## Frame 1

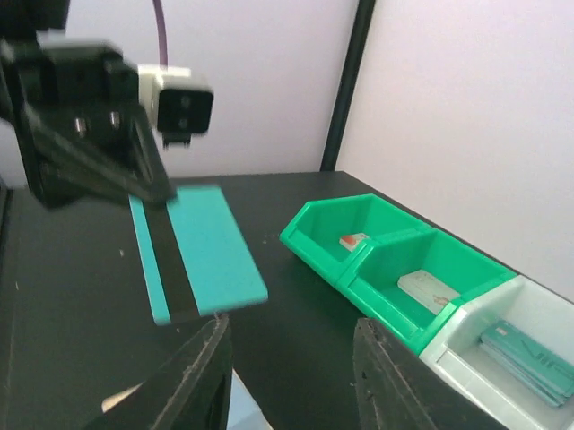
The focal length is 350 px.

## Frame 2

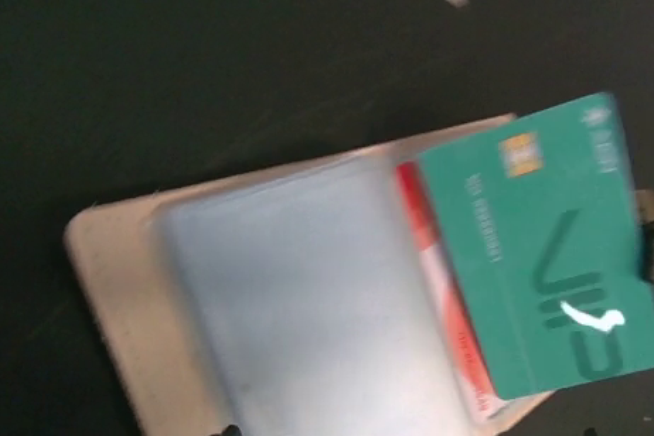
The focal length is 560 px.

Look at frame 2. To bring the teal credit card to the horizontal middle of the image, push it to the left.
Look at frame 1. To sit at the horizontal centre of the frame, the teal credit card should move right.
